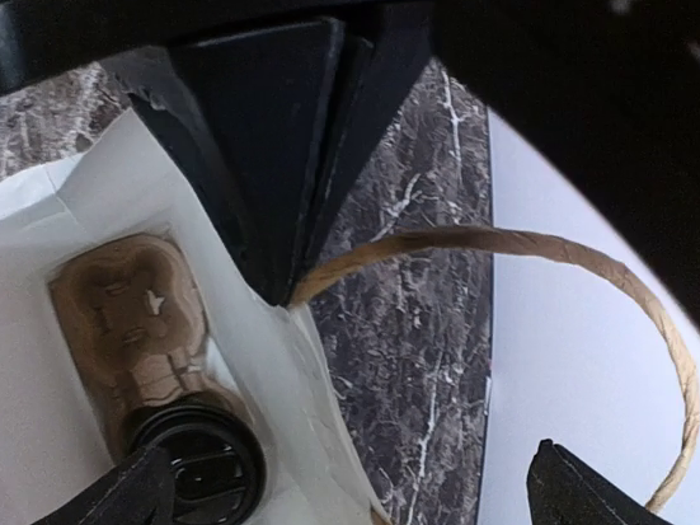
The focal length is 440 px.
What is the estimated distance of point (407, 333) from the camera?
53.8 cm

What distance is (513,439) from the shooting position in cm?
63.7

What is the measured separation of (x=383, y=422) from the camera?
0.509 meters

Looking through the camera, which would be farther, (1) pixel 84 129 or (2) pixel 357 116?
(1) pixel 84 129

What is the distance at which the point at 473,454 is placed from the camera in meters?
0.626

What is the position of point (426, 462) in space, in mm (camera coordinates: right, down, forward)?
(106, 277, 556)

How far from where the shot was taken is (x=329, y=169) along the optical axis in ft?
0.260

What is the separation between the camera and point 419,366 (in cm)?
55.2

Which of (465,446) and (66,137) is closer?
(66,137)

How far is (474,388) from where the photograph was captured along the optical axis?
0.625 meters

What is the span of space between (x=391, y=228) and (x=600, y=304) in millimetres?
322

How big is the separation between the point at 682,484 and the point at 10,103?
86.1 cm

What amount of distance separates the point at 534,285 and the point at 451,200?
191mm

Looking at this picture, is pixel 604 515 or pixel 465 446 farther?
pixel 465 446

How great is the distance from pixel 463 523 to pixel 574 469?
26.38 inches

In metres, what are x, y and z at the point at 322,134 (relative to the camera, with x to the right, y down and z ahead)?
(-0.005, -0.022, 0.072)

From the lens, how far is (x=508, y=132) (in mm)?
677
